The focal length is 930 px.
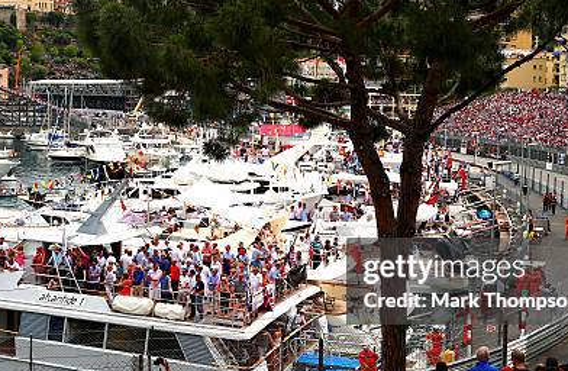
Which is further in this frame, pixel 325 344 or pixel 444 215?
pixel 444 215

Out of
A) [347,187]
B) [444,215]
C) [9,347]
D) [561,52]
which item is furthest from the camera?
[347,187]

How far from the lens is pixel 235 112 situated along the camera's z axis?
44.7 feet

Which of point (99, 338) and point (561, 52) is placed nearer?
point (561, 52)

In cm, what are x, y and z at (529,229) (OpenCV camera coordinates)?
(727, 131, 2755)

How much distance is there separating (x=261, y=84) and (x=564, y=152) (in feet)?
157

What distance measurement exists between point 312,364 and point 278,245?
8738 mm

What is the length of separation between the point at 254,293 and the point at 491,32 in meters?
8.74

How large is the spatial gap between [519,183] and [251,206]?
16468mm

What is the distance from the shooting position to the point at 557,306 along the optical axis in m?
14.8

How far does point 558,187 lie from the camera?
4828 cm

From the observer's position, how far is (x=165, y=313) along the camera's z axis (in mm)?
19381

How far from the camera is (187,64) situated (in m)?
12.4

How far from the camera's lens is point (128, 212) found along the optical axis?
35426mm

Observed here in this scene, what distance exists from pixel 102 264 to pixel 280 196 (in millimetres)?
22648

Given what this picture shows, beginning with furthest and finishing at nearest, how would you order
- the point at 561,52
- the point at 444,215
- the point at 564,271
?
the point at 444,215 → the point at 564,271 → the point at 561,52

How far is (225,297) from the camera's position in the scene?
19279 mm

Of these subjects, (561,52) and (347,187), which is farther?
(347,187)

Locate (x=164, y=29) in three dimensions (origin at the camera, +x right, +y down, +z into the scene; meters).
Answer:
(-1.77, -2.30, 13.65)

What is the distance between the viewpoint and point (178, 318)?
19.3 meters

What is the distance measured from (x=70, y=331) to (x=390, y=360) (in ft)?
29.5

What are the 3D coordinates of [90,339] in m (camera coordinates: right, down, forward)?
(-4.21, 3.36, 20.05)

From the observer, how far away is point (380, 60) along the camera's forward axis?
15070 mm
